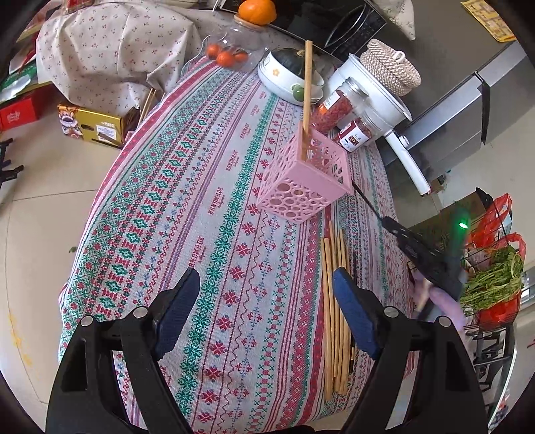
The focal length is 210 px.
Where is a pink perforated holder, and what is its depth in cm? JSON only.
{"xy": [298, 187], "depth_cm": 21.9}
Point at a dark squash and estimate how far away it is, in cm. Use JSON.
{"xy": [290, 57], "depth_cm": 34.5}
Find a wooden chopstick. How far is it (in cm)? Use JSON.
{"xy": [327, 345], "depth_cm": 21.7}
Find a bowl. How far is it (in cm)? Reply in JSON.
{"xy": [281, 92], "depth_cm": 38.6}
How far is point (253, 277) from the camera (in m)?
0.223
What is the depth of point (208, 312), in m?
0.182
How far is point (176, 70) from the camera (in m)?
0.408
